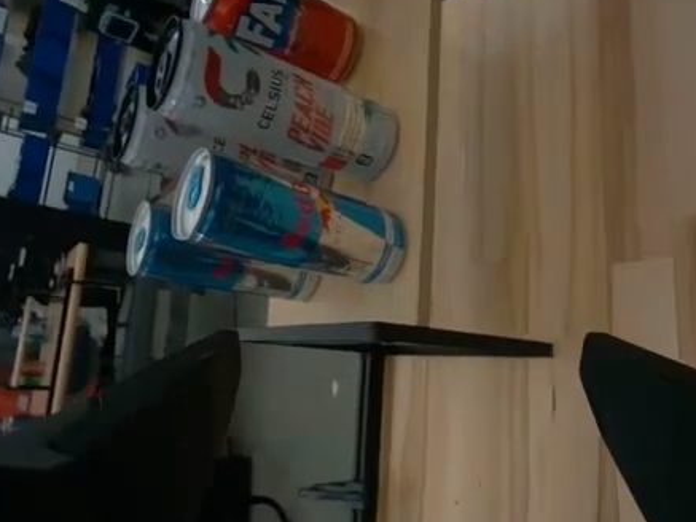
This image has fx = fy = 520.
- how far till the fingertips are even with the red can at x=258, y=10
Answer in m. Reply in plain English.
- The remaining forward travel before the fingers are even with the red can at x=258, y=10 is 0.310 m.
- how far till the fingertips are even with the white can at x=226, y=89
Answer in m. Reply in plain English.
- The remaining forward travel before the fingers are even with the white can at x=226, y=89 is 0.199 m.
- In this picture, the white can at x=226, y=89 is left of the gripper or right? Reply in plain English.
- To grasp the white can at x=226, y=89, the jaws have to slide left.
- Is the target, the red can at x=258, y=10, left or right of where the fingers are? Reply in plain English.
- In the photo, the red can at x=258, y=10 is found to the left of the gripper.
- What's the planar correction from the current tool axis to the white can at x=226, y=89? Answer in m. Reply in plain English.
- The sideways and vertical offset from the gripper's axis to the white can at x=226, y=89 is 0.089 m to the left and 0.052 m up.
